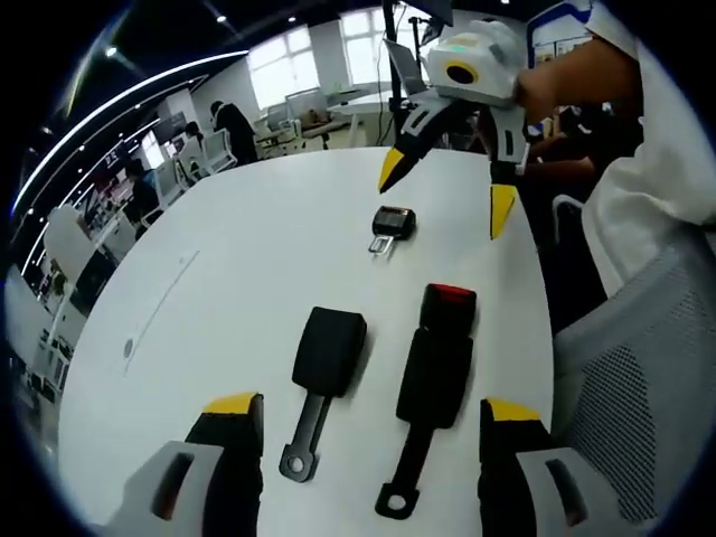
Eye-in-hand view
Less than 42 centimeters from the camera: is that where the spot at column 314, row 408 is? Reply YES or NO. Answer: YES
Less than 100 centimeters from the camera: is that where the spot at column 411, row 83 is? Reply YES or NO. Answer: YES
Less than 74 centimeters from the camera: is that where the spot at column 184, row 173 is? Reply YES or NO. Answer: NO
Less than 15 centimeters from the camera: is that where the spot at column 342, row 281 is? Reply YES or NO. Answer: NO
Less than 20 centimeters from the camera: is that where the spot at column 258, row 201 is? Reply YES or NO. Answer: NO
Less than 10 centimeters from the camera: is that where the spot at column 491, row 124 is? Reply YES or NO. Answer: NO
